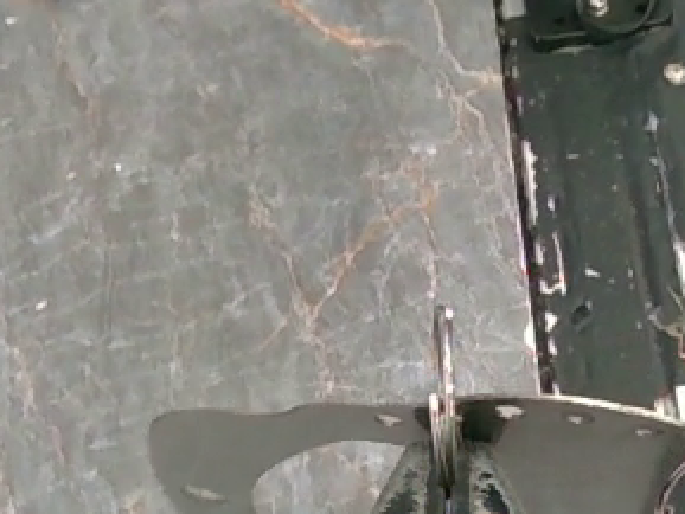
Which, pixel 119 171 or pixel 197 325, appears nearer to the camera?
pixel 197 325

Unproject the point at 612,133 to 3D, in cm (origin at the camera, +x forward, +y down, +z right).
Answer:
(46.4, -5.6, 12.4)

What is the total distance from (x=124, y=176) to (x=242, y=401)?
0.471ft

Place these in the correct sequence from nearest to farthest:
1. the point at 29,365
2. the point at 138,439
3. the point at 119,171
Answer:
the point at 138,439, the point at 29,365, the point at 119,171

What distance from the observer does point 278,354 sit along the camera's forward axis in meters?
0.45

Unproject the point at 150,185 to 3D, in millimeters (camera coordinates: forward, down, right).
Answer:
(512, -33, -91)

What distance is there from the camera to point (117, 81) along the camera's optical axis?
0.56 meters

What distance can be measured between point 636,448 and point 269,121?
1.323 feet

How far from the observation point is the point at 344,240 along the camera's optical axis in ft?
1.54

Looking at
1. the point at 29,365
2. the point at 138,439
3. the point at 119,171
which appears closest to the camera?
the point at 138,439

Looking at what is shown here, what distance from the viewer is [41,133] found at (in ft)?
1.80

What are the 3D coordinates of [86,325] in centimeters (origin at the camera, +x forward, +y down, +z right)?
(47.8, 3.2, -11.4)

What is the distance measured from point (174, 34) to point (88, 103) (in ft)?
0.19

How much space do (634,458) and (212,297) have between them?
35.2cm

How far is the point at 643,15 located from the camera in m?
0.49

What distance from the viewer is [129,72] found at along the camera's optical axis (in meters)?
0.56

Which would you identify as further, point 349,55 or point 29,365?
point 349,55

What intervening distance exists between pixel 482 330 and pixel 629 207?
0.09 meters

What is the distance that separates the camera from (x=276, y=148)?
0.51m

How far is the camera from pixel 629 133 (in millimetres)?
462

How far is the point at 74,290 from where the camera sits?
1.610ft

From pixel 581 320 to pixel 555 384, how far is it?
0.101ft

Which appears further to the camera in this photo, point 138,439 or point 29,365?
point 29,365
